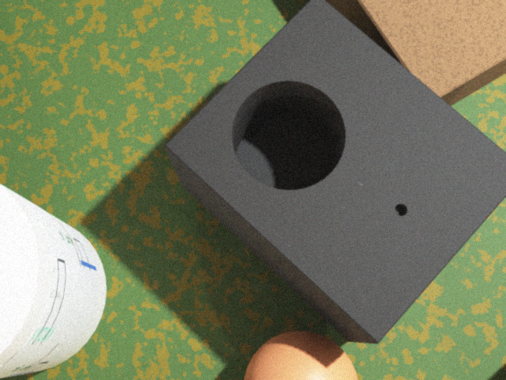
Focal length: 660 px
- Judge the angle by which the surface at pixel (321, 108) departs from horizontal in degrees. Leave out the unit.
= 90
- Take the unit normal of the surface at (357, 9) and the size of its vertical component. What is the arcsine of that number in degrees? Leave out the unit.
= 0
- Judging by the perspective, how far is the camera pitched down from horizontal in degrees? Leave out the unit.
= 78
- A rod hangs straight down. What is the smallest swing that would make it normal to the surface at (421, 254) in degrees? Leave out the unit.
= 0
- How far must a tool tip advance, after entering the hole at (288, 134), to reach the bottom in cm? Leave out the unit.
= 4
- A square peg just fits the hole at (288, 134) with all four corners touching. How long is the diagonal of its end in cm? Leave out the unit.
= 4
